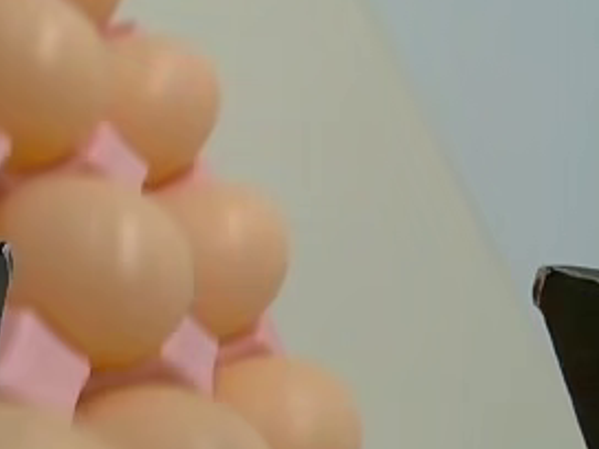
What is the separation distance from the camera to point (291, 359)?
0.199 meters

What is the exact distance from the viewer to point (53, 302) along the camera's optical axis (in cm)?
15.0

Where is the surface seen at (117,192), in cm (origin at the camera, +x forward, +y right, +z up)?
(16.6, -3.5, 0.6)

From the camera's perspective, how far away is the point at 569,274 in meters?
0.098

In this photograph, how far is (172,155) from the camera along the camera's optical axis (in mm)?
220

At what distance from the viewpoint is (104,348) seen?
0.508 ft

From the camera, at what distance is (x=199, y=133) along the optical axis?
225mm

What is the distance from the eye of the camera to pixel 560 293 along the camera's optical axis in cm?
9.9

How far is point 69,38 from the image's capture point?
0.569 ft

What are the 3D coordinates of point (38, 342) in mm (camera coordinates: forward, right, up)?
(140, -43, -20)

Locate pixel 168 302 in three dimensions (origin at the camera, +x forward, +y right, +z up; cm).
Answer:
(16.2, -2.5, -1.5)

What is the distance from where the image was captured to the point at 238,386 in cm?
19.1
